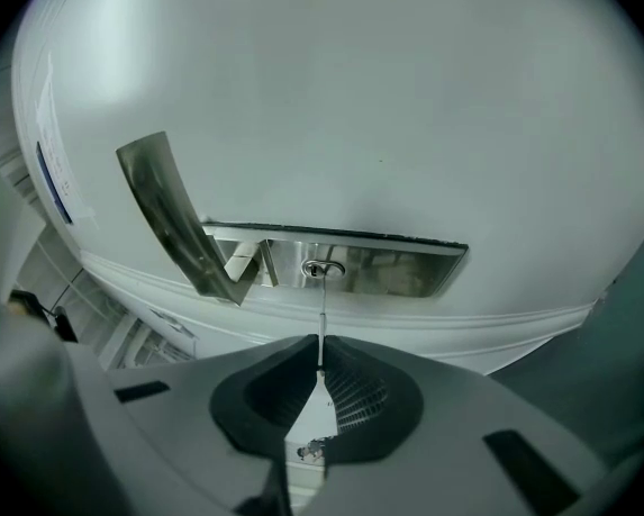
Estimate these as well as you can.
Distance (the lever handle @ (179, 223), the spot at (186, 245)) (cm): 1.4
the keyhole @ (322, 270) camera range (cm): 15.2
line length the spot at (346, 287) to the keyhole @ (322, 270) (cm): 3.3
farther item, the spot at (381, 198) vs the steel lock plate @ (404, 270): steel lock plate @ (404, 270)
